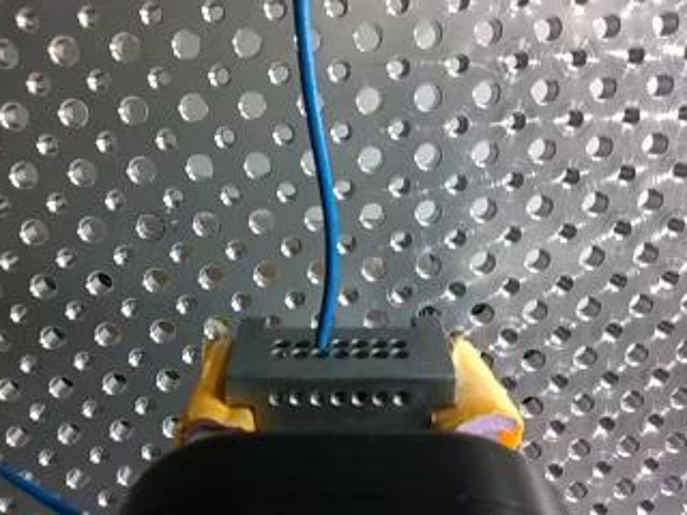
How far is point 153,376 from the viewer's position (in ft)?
0.799

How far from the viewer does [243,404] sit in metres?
0.116

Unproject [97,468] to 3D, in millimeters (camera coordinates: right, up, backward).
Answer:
(-97, -84, -252)

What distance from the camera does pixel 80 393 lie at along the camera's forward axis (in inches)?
9.59

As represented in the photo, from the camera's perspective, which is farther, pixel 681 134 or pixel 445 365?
pixel 681 134

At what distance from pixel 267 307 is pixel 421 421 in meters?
0.131

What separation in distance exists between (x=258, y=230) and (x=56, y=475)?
0.128 m

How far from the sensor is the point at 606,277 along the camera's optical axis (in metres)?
0.245

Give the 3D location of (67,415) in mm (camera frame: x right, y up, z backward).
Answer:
(-106, -61, -245)

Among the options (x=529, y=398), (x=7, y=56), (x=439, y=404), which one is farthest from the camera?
(x=529, y=398)

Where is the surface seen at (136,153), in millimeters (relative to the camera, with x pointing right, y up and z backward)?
(-71, 36, -223)

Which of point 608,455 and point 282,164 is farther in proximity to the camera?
point 608,455

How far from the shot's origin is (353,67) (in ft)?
0.722

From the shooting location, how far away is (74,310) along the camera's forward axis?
0.237 meters

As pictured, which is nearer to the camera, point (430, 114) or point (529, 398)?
point (430, 114)

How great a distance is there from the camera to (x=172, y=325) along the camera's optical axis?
0.791 ft

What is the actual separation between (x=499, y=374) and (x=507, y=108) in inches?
3.96

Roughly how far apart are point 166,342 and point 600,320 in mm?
165

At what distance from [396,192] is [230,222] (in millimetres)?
60

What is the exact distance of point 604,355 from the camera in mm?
253

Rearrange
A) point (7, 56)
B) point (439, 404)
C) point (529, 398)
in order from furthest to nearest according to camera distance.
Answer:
1. point (529, 398)
2. point (7, 56)
3. point (439, 404)

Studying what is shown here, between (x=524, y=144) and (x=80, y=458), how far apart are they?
20.6 cm

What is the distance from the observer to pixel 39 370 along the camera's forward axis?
0.789 ft
